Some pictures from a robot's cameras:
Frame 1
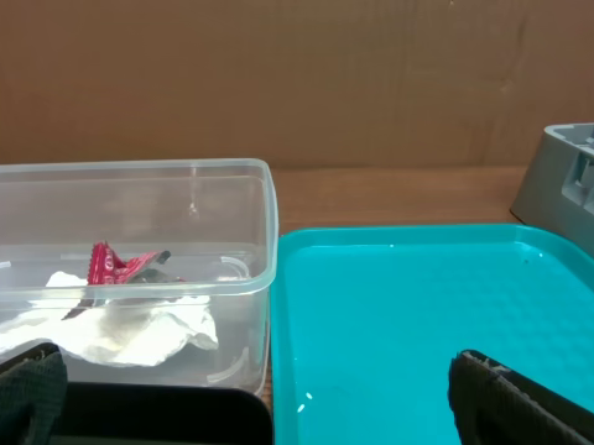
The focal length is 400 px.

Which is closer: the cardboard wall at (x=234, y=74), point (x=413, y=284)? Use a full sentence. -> Looking at the cardboard wall at (x=234, y=74) and point (x=413, y=284), the camera sits closer to point (x=413, y=284).
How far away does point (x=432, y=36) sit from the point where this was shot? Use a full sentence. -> Point (x=432, y=36) is at a depth of 53.4cm.
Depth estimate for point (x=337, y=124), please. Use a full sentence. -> The camera depth at point (x=337, y=124) is 58.6cm.
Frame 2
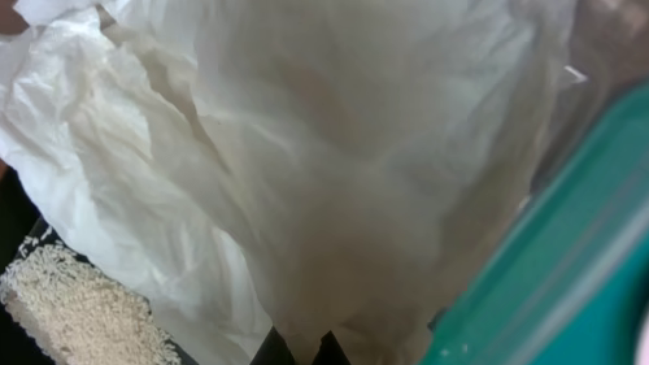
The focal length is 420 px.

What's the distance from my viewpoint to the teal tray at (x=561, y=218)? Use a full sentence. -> From the viewpoint of this photo, the teal tray at (x=561, y=218) is 24.4cm away.
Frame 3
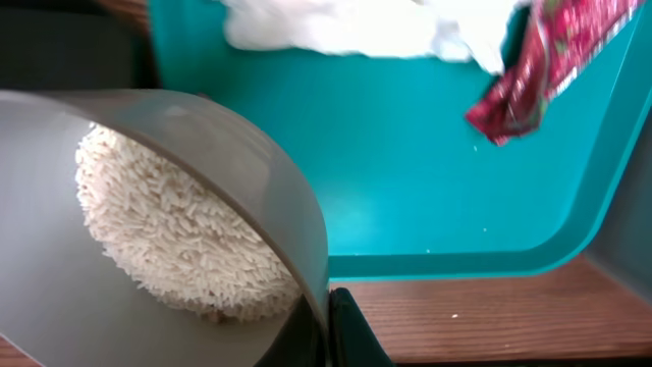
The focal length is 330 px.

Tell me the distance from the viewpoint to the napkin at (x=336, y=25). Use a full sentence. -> From the viewpoint of this photo, the napkin at (x=336, y=25) is 17.4cm away.
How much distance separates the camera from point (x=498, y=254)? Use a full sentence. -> Point (x=498, y=254) has a depth from the camera of 27.0cm.
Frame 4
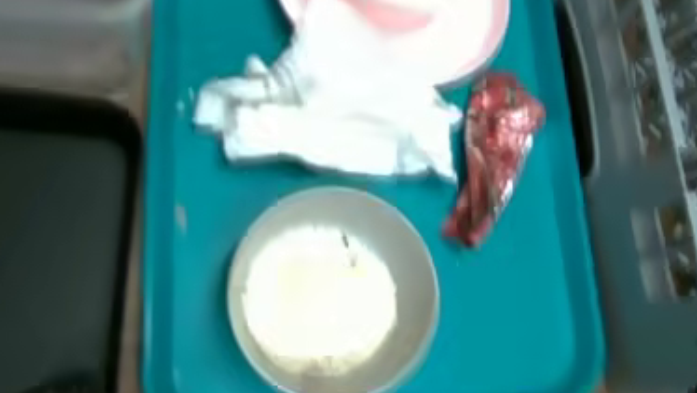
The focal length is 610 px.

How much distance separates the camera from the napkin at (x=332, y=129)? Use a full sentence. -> The camera sees the napkin at (x=332, y=129) at a depth of 38.9cm.
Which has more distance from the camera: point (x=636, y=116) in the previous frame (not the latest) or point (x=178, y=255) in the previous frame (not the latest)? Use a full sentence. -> Between point (x=178, y=255) in the previous frame (not the latest) and point (x=636, y=116) in the previous frame (not the latest), the more distant from the lens is point (x=636, y=116) in the previous frame (not the latest).
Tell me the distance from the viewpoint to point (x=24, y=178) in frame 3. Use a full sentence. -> Along the camera's viewing axis, point (x=24, y=178) in frame 3 is 10.3cm out.
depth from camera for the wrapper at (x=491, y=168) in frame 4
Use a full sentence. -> The wrapper at (x=491, y=168) in frame 4 lies at roughly 40.6cm from the camera.
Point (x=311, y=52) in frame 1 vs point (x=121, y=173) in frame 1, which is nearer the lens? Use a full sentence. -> Of the two, point (x=311, y=52) in frame 1 and point (x=121, y=173) in frame 1, the one nearest the camera is point (x=121, y=173) in frame 1.
